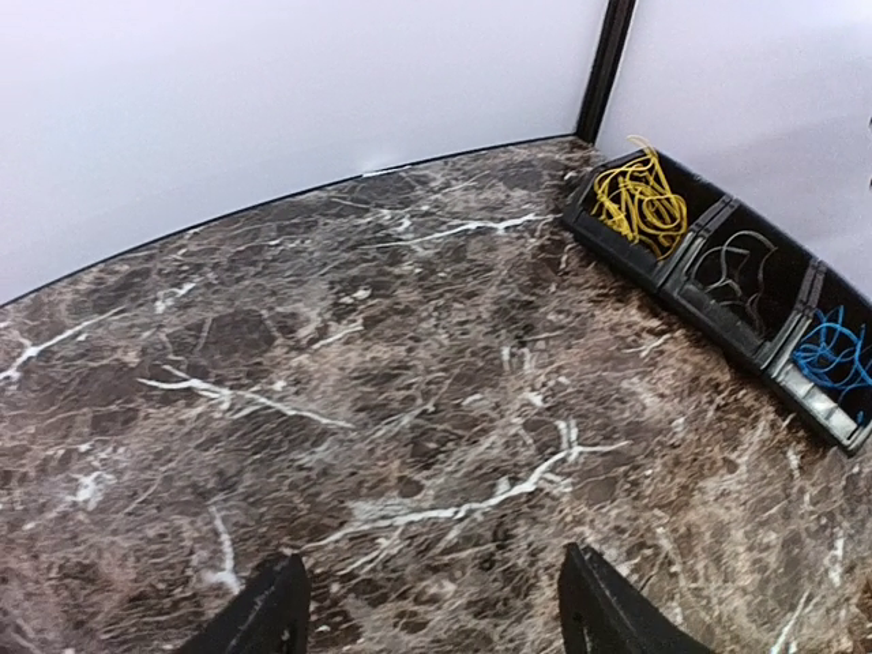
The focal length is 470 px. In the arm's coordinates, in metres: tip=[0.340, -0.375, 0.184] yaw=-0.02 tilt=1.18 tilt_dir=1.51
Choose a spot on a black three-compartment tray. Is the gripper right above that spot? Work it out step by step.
Black three-compartment tray: at (737, 278)
Going straight down, the gripper lands at: (403, 642)
Offset right in the image ≈ 0.321 m
Offset up in the image ≈ 0.282 m
Image right, in the arm's axes = (cos(yaw), sin(yaw)) = (cos(-0.02), sin(-0.02)) = (1.000, -0.020)
Image up, in the arm's axes = (-sin(yaw), cos(yaw)) = (0.020, 1.000)
Move = offset right × image right + offset up × image up = 0.321 × (1.000, -0.020) + 0.282 × (0.020, 1.000) = (0.327, 0.276) m
Target = tip + move = (0.340, -0.375) + (0.327, 0.276) = (0.667, -0.099) m
Length of the move = √(0.327² + 0.276²) = 0.428 m
Lined up (within 0.02 m)? 0.428 ≥ 0.02, so no
